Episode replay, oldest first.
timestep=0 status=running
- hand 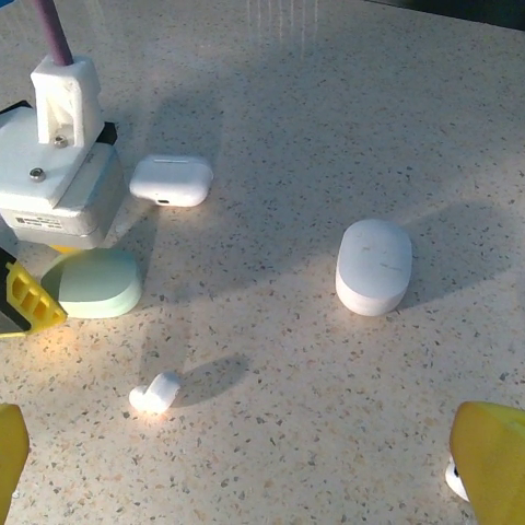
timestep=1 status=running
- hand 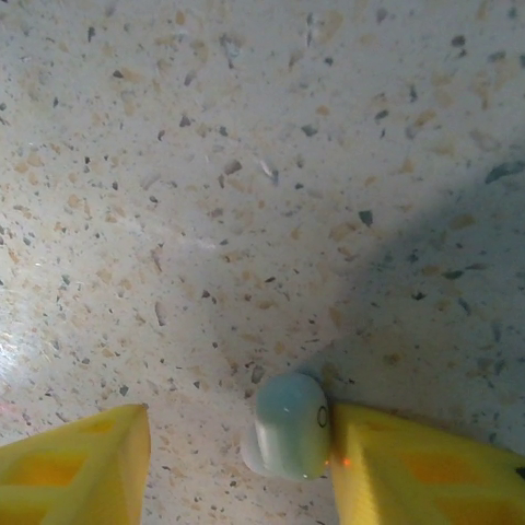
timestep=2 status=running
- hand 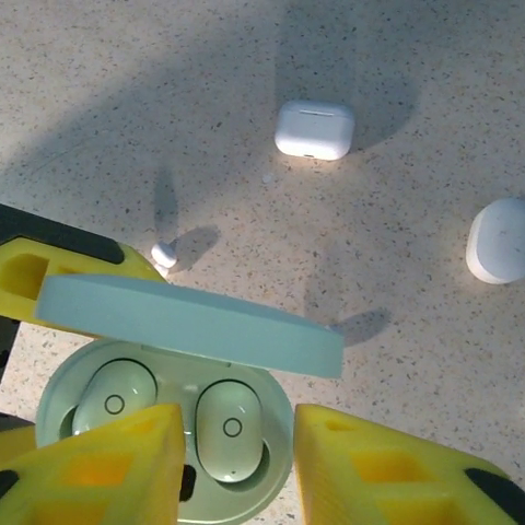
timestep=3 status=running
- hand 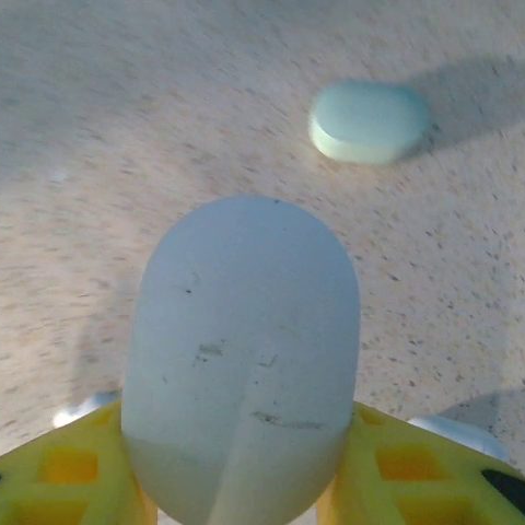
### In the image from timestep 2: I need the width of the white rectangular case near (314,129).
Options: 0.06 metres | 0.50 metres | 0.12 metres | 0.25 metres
0.06 metres

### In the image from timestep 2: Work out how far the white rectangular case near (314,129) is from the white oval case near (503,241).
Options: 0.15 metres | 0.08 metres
0.15 metres

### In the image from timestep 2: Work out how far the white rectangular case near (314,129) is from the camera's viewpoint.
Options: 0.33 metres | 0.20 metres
0.33 metres

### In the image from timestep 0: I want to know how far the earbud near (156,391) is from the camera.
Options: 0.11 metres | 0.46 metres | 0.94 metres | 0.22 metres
0.22 metres

